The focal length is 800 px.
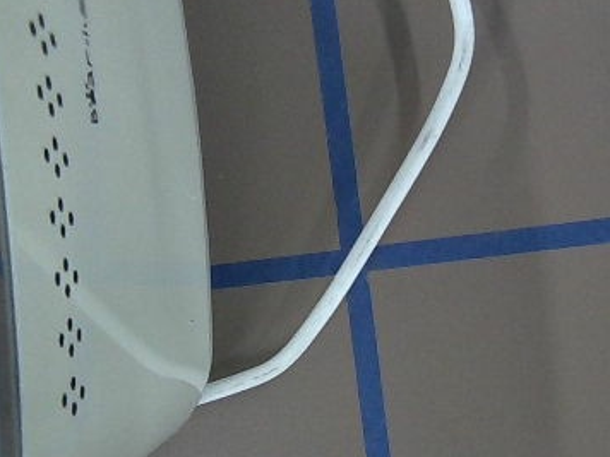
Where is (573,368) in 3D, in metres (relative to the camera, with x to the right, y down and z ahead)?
(0.108, 0.057, 0.310)

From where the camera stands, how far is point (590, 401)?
0.309m

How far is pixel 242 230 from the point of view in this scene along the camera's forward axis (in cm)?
33.0

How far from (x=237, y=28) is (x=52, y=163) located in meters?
0.166

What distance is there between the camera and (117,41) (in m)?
0.236

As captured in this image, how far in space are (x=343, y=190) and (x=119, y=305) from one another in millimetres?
132

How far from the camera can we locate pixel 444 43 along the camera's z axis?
32.0 centimetres

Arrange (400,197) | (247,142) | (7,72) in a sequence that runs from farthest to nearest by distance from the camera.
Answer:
1. (247,142)
2. (400,197)
3. (7,72)

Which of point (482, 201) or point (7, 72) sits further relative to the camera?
point (482, 201)

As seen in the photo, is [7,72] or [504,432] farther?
[504,432]

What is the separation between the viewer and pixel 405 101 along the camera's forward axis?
0.322 meters

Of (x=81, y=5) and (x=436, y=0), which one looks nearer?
(x=81, y=5)

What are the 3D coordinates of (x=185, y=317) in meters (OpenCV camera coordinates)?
(-0.040, 0.031, 0.276)

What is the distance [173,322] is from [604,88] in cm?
18.9

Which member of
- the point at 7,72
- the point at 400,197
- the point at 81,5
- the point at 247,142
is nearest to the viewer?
the point at 7,72

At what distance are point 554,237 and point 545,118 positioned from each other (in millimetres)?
47

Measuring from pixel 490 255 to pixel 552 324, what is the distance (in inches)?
1.48

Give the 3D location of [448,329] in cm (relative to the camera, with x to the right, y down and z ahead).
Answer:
(5.8, 4.1, 31.8)

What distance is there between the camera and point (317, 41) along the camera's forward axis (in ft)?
1.073

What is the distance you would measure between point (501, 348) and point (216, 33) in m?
0.171

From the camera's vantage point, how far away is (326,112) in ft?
1.070

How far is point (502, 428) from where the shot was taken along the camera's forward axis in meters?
0.314

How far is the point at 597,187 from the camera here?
310 millimetres
